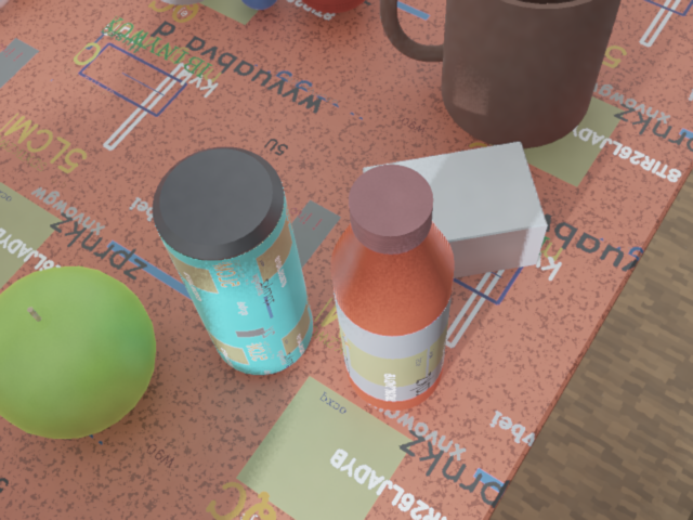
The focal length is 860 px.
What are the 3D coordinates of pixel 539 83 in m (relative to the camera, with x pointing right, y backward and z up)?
(0.101, -0.451, 0.092)

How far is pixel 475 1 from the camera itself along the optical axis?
1.377ft

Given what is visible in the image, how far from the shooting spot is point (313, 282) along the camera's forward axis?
46.9 cm

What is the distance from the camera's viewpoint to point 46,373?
14.80 inches

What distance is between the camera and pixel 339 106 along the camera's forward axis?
0.52 m

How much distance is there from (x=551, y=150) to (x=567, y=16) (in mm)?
106

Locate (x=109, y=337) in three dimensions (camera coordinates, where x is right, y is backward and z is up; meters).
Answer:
(-0.107, -0.387, -0.035)

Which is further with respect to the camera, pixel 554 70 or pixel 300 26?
pixel 300 26

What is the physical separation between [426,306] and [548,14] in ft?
0.54

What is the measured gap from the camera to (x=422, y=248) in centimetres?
31.6

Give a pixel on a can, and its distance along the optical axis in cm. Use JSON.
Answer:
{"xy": [236, 256], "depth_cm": 33.1}

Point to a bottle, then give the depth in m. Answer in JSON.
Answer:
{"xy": [392, 288], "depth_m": 0.323}

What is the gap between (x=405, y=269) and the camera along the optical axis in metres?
0.32

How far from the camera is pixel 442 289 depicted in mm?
336

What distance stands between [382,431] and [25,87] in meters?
0.32

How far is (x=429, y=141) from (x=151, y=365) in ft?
0.69

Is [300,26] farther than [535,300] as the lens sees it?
Yes

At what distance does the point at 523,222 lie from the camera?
429 millimetres

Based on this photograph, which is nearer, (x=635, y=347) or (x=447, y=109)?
(x=447, y=109)
